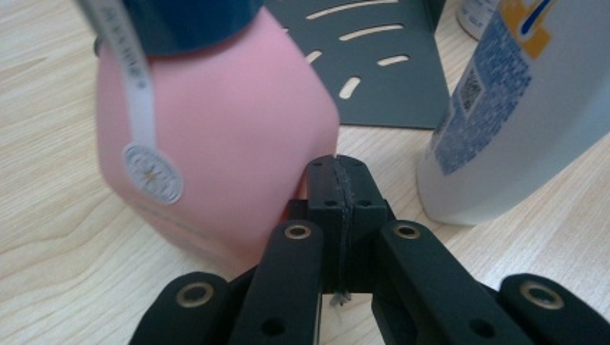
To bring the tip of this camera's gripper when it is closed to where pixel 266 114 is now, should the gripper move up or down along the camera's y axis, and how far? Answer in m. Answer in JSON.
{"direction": "up", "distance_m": 0.027}

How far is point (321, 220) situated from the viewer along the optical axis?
0.263 feet

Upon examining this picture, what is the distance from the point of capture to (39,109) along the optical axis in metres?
0.21

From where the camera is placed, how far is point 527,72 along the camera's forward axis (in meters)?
0.09

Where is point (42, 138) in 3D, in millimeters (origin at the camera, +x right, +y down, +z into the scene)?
(-166, -22, 196)

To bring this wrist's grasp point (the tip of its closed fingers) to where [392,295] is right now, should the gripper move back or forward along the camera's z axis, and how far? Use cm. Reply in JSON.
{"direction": "back", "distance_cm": 4.2}

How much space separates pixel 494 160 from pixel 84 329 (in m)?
0.18

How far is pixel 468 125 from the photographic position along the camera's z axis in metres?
0.12

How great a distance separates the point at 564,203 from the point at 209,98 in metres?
0.19

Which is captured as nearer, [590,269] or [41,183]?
[590,269]

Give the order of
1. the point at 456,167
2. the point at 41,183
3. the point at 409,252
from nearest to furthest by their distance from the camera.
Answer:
the point at 409,252
the point at 456,167
the point at 41,183

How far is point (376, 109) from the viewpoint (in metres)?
0.20

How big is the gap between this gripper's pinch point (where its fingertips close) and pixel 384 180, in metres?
0.07

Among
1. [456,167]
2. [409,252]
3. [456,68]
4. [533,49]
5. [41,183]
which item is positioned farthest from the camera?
[456,68]

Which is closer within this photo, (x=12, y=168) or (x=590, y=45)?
(x=590, y=45)

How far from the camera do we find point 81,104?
212 millimetres

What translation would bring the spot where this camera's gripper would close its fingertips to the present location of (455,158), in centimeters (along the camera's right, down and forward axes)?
(5.3, -1.3, 1.7)

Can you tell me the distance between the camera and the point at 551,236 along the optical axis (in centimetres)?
15.7

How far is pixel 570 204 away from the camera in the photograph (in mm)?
167

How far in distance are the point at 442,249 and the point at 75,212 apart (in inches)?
7.21

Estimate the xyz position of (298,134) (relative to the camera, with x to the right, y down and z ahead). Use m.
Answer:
(-0.002, -0.012, 0.097)

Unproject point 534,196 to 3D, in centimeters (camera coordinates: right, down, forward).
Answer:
(12.6, 1.3, 17.0)

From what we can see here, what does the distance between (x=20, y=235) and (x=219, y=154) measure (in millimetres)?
140

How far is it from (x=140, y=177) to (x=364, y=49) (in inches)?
7.77

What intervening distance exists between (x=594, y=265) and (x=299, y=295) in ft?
0.56

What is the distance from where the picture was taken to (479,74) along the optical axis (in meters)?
0.11

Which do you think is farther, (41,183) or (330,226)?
(41,183)
